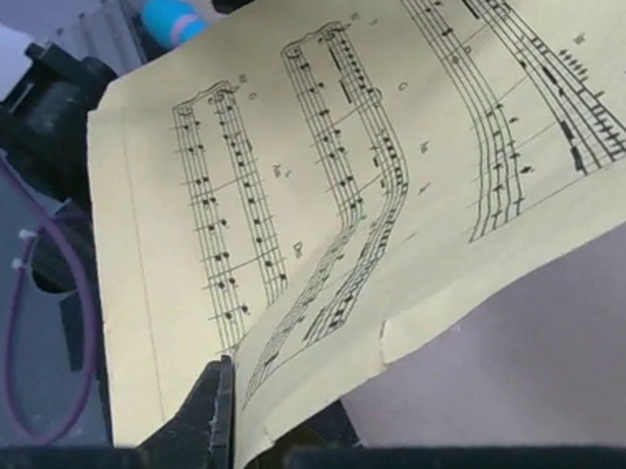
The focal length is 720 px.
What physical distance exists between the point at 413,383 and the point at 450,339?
3.2 cm

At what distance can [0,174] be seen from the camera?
0.659 metres

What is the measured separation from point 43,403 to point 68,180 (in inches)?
6.42

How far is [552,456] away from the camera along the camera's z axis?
0.036 metres

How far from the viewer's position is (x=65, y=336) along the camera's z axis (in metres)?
0.521

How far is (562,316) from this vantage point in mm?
397

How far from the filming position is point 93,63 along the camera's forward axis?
46.7 centimetres

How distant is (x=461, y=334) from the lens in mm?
414

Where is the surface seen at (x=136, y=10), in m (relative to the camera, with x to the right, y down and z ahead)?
(-0.189, -0.239, 0.741)

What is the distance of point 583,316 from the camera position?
39.3cm

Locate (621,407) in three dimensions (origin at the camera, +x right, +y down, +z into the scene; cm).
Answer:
(14.8, 8.3, 36.4)

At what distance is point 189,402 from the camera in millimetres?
112

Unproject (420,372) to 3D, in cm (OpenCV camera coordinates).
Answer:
(5.9, 7.6, 41.1)

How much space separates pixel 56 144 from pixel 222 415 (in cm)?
37.8

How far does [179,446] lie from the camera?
8.9 cm

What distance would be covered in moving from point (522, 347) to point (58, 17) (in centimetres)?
59.2
